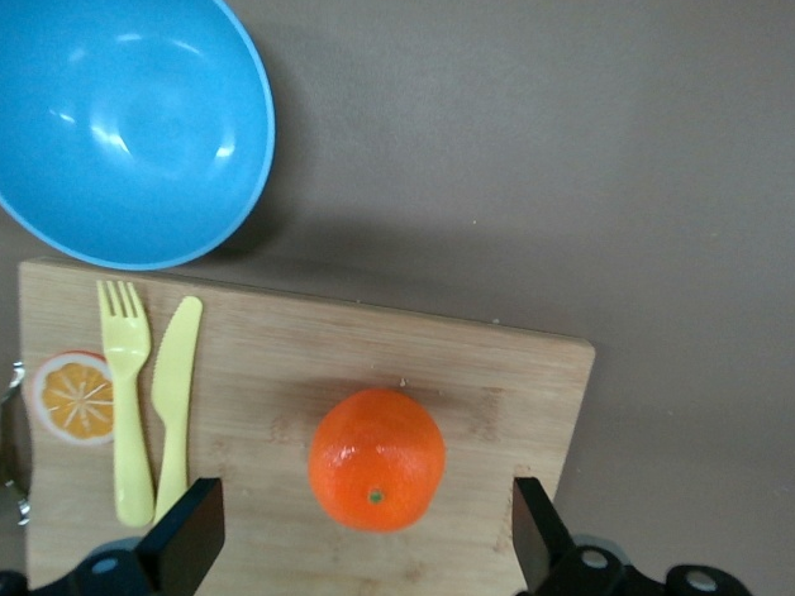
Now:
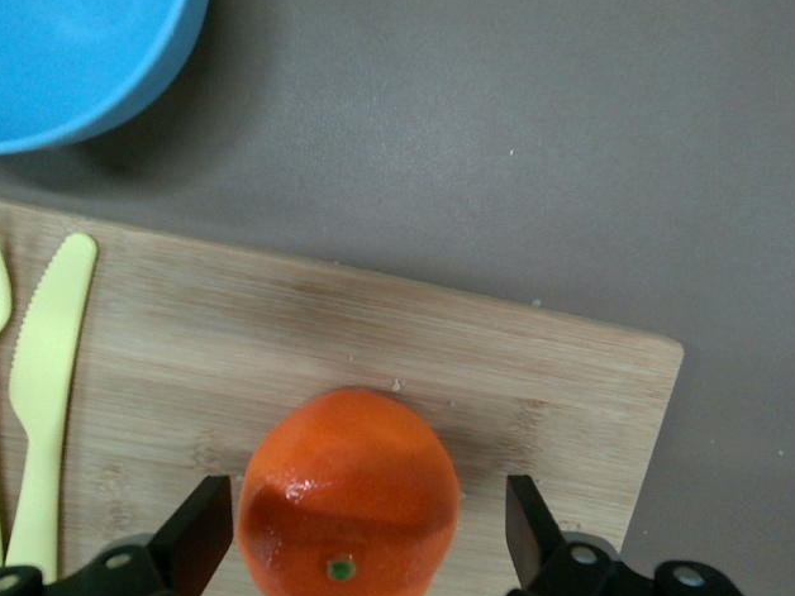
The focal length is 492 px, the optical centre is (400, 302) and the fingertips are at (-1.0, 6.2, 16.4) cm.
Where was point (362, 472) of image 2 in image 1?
[386, 442]
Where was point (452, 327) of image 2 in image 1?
[438, 343]
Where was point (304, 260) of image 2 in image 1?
[337, 303]
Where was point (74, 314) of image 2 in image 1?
[190, 347]
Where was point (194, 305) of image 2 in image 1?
[267, 337]
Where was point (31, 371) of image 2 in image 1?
[165, 384]
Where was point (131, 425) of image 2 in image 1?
[229, 416]
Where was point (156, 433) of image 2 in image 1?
[246, 420]
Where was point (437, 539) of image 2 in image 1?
[433, 479]
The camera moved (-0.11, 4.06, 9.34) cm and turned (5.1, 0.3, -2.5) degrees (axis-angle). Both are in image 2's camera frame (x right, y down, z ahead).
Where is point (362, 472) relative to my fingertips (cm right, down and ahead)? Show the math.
Match in image 1: (386, 442)
Lens distortion: small, but the shift is too small to rely on once the turn is undone
Depth by eye ≈ 14.5 cm
Right of the camera = (x - centre x) × depth / focal length = (362 - 400) × 14.5 / 492 = -1.1 cm
Down from the camera = (y - centre y) × depth / focal length = (472 - 302) × 14.5 / 492 = 5.0 cm
Offset = (right, down, depth) - fingertips = (-1.1, 5.0, 14.5) - (-1.0, 6.2, 16.4) = (-0.1, -1.2, -1.9) cm
Between the fingers? maybe
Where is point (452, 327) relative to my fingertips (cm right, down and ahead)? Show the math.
Match in image 1: (438, 343)
Lens distortion: small
Without the rotation = (438, 343) rotated by (-5.1, -0.3, 2.5) degrees = (433, 389)
Parallax in y = 389 - 327 = 62 px
Pixels from centre = 389 - 302 = 87 px
Depth = (focal length × move down - pixels from centre × move ahead) / parallax = (492 × 4.06 - 87 × 9.34) / 62 = (1997.52 - 812.58) / 62 = 1184.94 / 62 = 19.1 cm
Right of the camera = (x - centre x) × depth / focal length = (452 - 400) × 19.1 / 492 = 2.0 cm
Down from the camera = (y - centre y) × depth / focal length = (327 - 302) × 19.1 / 492 = 1.0 cm
Offset = (right, down, depth) - fingertips = (2.0, 1.0, 19.1) - (-1.0, 6.2, 16.4) = (3.0, -5.2, 2.7) cm
Between the fingers? no
